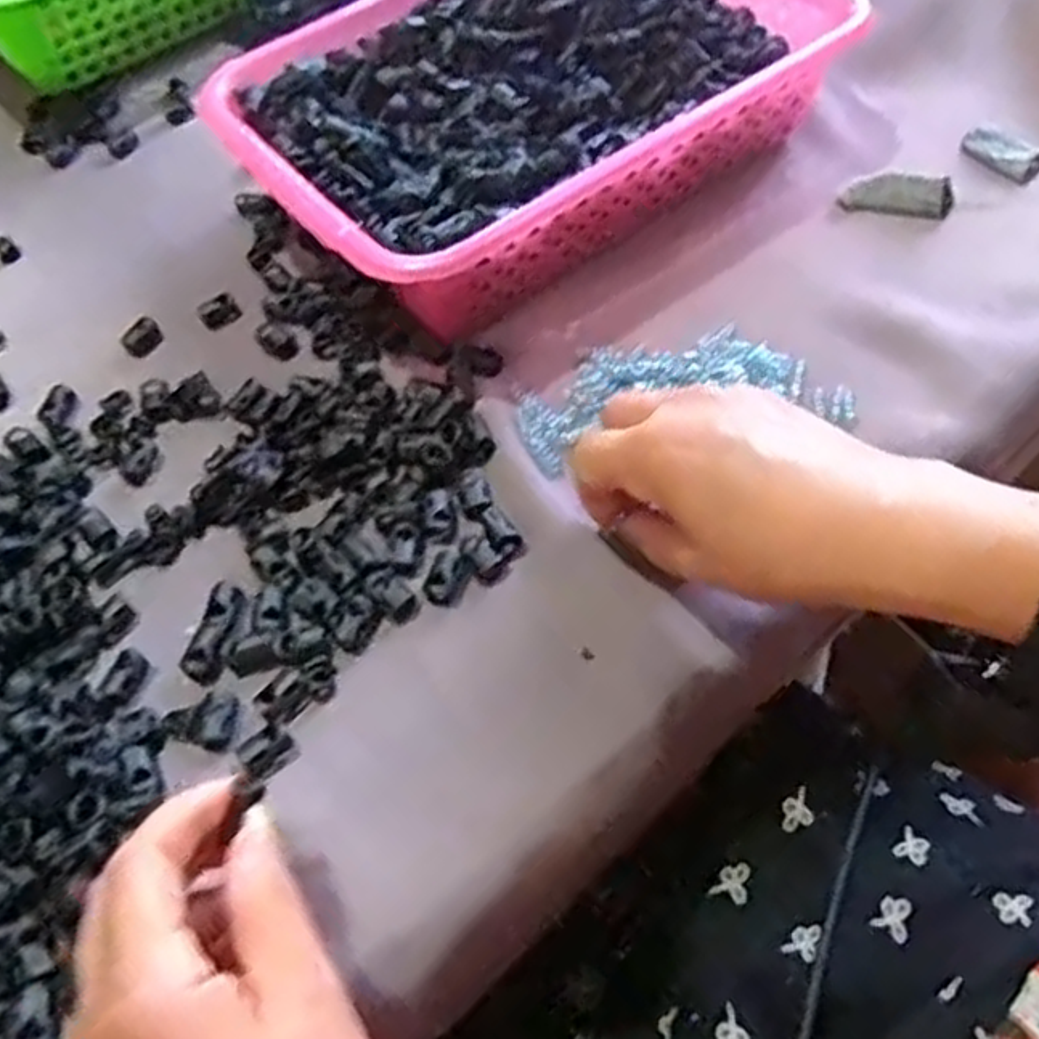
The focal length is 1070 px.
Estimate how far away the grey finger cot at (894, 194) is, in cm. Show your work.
Opposite edges: (839, 191), (954, 202)
Actual size ~ 6.1 cm
Size in pixels = sqrt((954 - 839)**2 + (202 - 191)**2) = 116 px
Depth = focal length * actual size / size in pixels = 1070 * 6.1 / 116 = 56.3 cm
